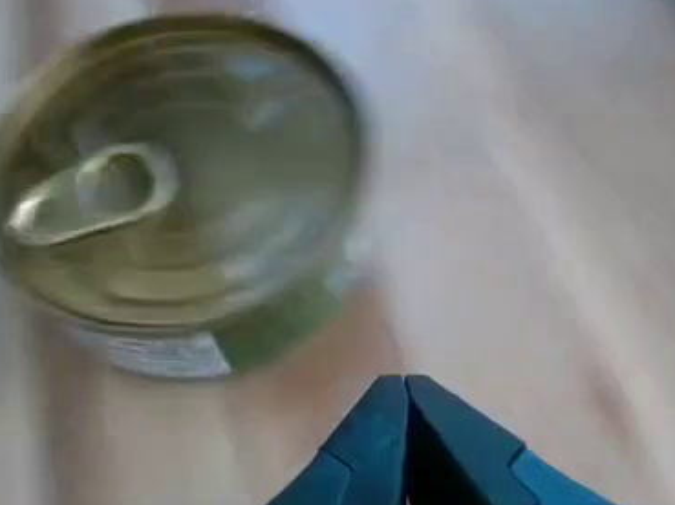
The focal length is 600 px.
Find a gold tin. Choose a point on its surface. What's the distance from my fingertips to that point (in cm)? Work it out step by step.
Where the fingertips would meet: at (412, 400), depth ~ 10.9 cm
Gold tin: at (169, 171), depth ~ 15.0 cm
Forward = object depth - fingertip depth = 15.0 - 10.9 = 4.1 cm
Right of the fingertips ~ -5.7 cm
Down from the fingertips ~ -5.1 cm
Straight-line distance = sqrt(forward**2 + right**2 + down**2) = sqrt(4.1**2 + (-5.7)**2 + (-5.1)**2) = 8.7 cm
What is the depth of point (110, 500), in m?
0.127
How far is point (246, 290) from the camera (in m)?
0.138
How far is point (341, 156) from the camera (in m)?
0.151
